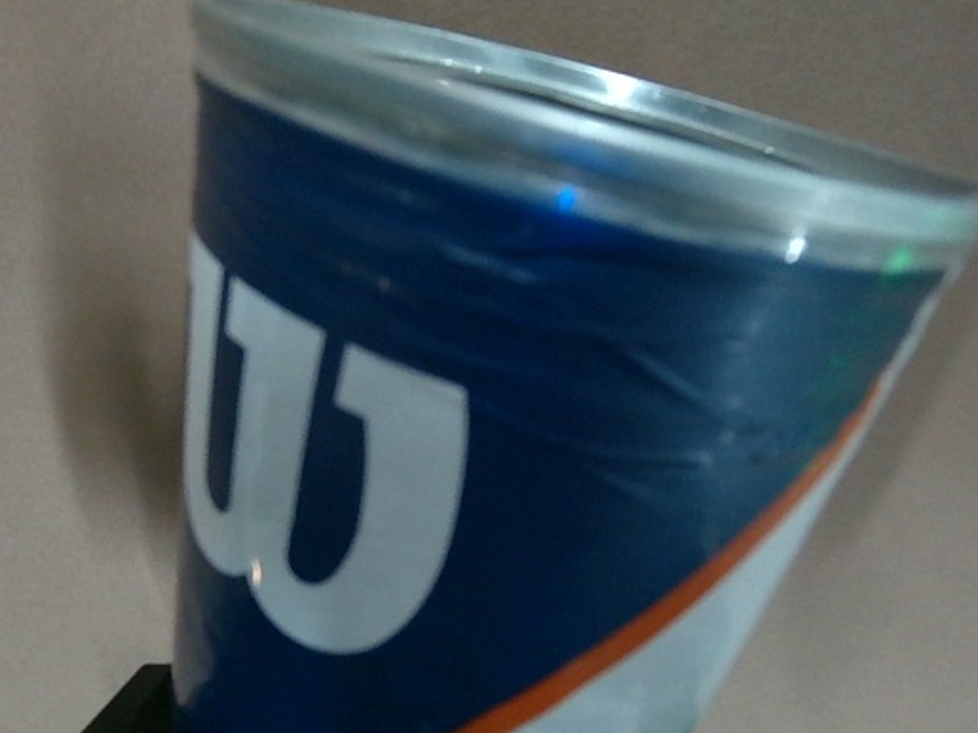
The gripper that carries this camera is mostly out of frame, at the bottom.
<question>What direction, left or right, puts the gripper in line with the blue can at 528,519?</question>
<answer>right</answer>
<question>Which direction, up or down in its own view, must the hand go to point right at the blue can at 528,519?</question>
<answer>up</answer>
